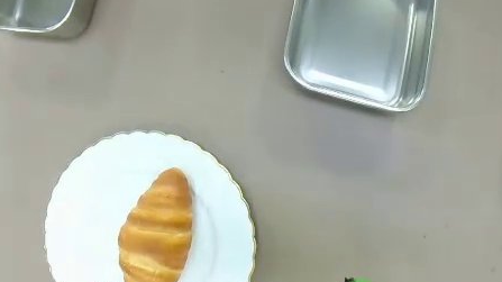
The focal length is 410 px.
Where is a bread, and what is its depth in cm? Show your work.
Pixel: (155, 240)
Edge pixels: (125, 224), (187, 255)
Size in the image = √((187 - 125)² + (255 - 224)²) = 69 px
Physical size ≈ 6.5 cm
Depth = focal length · physical size / size in the image = 410 · 6.5 / 69 = 38.6 cm
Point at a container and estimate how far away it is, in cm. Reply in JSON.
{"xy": [365, 9], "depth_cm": 36.3}
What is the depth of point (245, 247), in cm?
37.8
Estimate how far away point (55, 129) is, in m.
0.422
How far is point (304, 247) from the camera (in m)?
0.385
